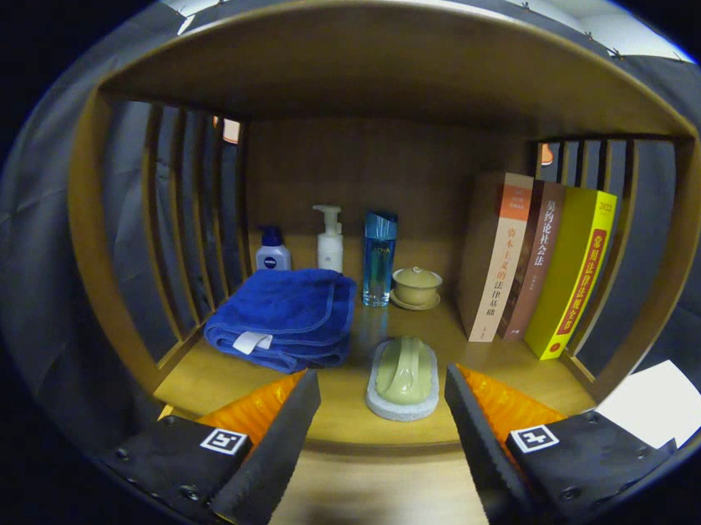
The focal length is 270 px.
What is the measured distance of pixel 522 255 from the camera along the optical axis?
0.323 m

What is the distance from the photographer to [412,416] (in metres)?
0.226

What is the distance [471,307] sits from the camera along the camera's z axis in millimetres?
380

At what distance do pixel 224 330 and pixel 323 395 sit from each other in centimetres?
15.0

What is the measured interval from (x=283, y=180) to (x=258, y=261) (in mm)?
173

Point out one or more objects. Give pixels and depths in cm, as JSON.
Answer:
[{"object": "blue bottle", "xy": [379, 258], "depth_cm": 44.4}, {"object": "wooden countertop", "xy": [339, 397], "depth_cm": 26.9}, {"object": "small white bottle", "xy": [272, 251], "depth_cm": 47.3}, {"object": "lidded cup", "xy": [416, 286], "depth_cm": 42.5}, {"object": "folded blue towel", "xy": [285, 318], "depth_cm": 32.3}, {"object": "pump bottle", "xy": [330, 239], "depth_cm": 46.1}]

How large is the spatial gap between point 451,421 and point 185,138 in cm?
49.3

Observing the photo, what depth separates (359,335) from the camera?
39.2cm

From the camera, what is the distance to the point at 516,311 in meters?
0.342

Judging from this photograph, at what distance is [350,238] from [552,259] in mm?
341

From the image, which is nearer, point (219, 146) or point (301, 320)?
point (301, 320)

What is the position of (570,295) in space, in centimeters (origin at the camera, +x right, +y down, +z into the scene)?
(27.2, 4.7, 25.8)

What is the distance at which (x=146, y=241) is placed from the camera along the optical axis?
24.9 centimetres

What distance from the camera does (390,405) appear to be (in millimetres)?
233

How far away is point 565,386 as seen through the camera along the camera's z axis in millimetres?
237

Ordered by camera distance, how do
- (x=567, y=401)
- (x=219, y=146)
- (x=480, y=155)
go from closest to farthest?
(x=567, y=401) → (x=219, y=146) → (x=480, y=155)

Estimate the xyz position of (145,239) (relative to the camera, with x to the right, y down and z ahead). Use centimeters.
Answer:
(-23.8, -3.0, 24.9)

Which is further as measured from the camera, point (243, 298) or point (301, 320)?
point (243, 298)
